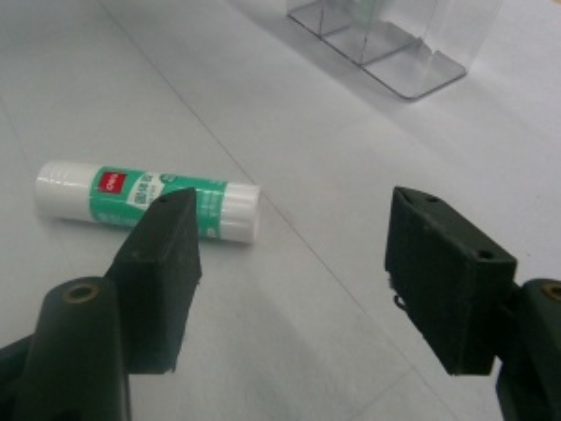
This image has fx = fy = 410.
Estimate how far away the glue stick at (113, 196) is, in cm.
17.5
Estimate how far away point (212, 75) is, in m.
0.257
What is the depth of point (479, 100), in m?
0.243
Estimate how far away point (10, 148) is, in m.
0.217
